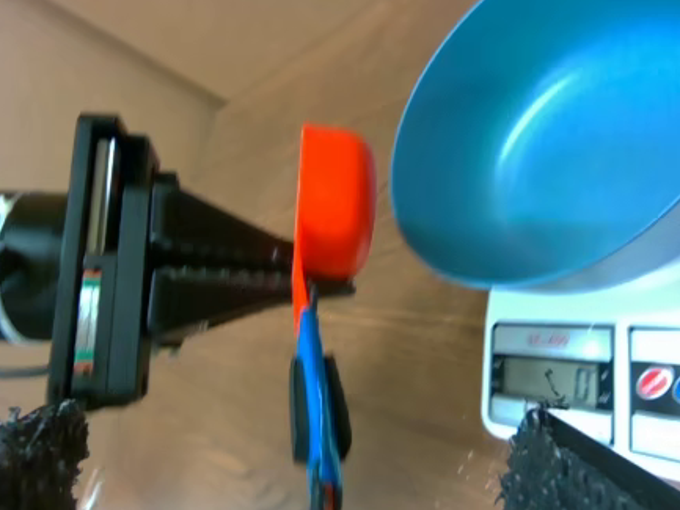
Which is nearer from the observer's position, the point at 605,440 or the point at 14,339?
the point at 14,339

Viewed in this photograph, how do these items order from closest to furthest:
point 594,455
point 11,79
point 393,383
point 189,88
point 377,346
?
point 594,455 → point 393,383 → point 377,346 → point 11,79 → point 189,88

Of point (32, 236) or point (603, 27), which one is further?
point (603, 27)

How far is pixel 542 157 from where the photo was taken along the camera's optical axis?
292 millimetres

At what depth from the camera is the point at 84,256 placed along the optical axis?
0.523 ft

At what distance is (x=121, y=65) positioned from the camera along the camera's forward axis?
2.612 ft

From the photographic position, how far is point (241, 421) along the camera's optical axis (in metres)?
0.529

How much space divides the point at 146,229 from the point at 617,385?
8.66 inches

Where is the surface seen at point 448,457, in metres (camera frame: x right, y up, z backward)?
(0.067, -0.126, -0.325)

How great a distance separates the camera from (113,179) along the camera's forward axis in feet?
0.555

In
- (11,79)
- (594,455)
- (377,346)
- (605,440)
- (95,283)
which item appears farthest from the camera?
(11,79)

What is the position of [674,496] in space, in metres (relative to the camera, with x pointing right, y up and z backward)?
(0.041, -0.030, -0.066)

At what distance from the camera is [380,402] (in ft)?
1.258

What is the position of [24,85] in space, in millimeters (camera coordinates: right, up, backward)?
(-470, 253, -718)

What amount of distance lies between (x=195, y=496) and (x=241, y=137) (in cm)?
52.6

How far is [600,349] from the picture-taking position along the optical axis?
0.838 ft

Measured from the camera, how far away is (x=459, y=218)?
0.963 feet

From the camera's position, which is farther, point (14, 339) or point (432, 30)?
point (432, 30)

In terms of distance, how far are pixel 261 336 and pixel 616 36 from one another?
41.7 cm

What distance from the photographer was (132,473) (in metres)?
0.712

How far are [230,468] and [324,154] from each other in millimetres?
432

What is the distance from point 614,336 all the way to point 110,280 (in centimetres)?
22.6

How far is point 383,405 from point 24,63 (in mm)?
716
